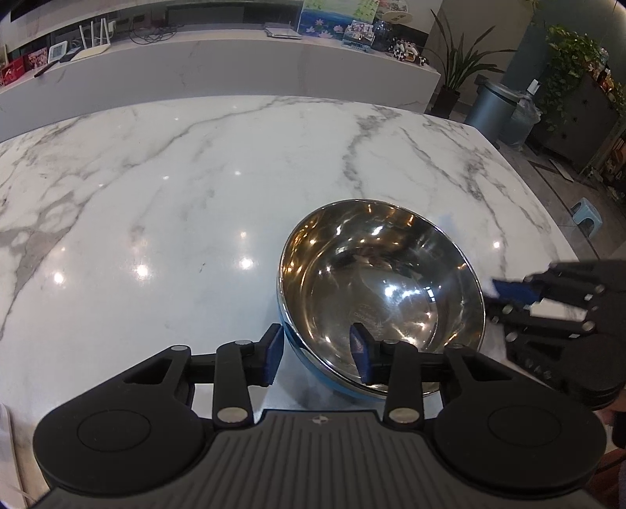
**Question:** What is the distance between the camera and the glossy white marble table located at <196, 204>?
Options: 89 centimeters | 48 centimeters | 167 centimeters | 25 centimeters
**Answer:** 25 centimeters

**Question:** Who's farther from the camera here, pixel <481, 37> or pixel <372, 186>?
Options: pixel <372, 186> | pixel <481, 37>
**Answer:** pixel <481, 37>

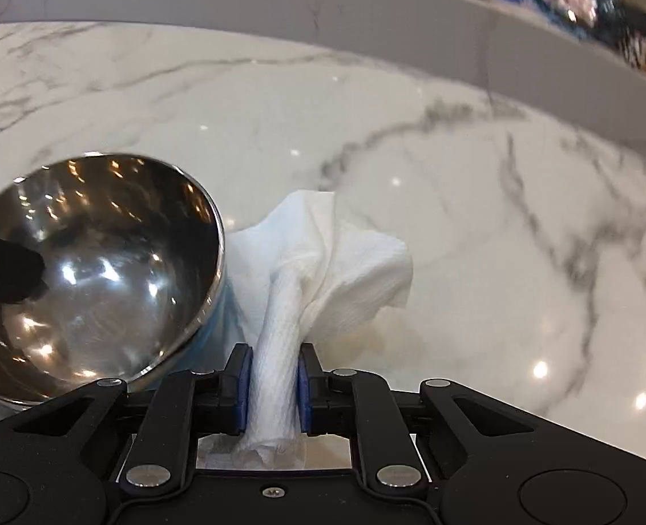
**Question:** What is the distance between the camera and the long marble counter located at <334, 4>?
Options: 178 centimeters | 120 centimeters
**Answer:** 120 centimeters

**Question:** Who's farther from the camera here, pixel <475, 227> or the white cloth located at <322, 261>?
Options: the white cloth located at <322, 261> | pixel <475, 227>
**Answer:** pixel <475, 227>

